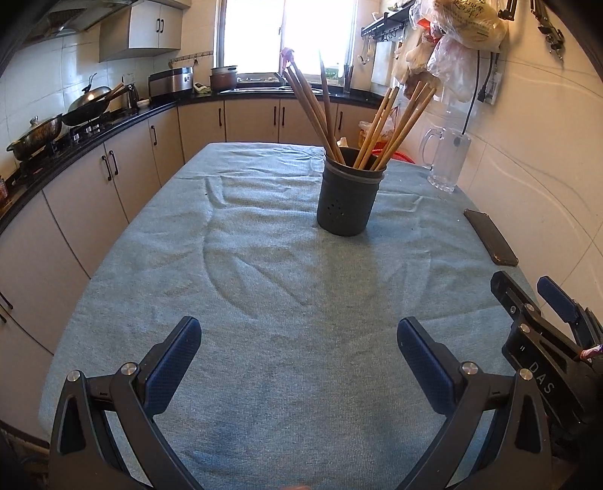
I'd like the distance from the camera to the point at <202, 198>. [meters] It's about 0.352 m away.
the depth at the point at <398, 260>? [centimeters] About 28.8 cm.
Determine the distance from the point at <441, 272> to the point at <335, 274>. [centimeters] approx 15.6 cm
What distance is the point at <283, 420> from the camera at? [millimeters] Close to 143 mm.
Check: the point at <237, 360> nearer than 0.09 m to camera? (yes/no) no
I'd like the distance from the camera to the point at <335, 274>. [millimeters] That's 262 mm.
